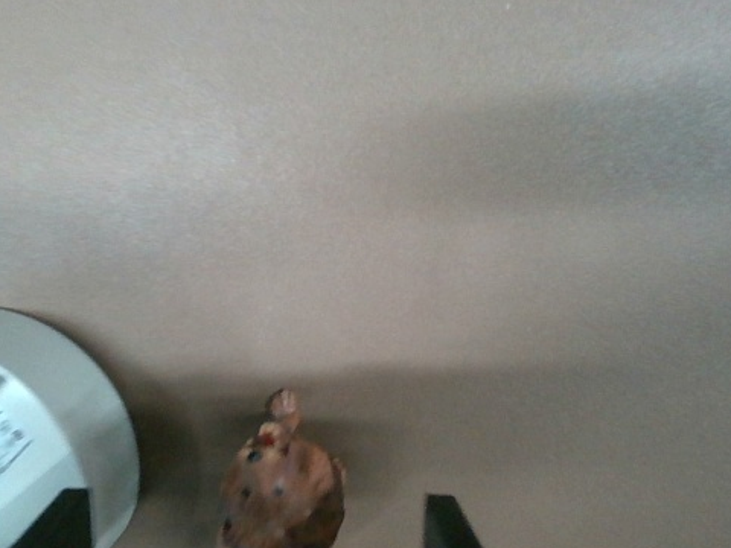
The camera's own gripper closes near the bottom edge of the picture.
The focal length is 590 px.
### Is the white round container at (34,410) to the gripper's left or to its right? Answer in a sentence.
With the gripper as reference, the white round container sits to the left.

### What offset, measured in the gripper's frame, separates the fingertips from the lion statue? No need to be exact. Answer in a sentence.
To land the fingertips on the lion statue, translate the gripper 1 centimetre to the right, 1 centimetre up and 2 centimetres back.

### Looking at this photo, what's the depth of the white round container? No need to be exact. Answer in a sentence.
Looking through the camera, the white round container is about 19 centimetres away.

